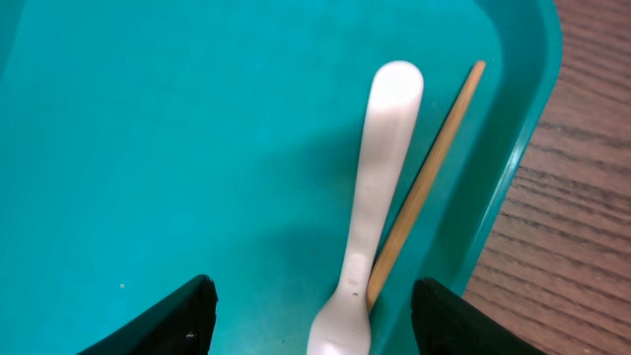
Q1. Guess how far the white plastic fork near (370,197) is from the lens. In centimeters, please. Number only.
A1. 13.6

Q2. What's the camera depth reading for pixel (68,259)? In centimeters, please. Number only.
A2. 18.6

Q3. Find the distance between pixel (326,54) and the camera. In centimeters, please. Number only.
A3. 15.3

Q4. Could you estimate how far pixel (366,272) is from the camera? In centimeters, please. Number only.
A4. 13.8

Q5. how far away is the white plastic fork near (370,197) from pixel (355,270)
In centimeters, please. Number only.
A5. 3.2

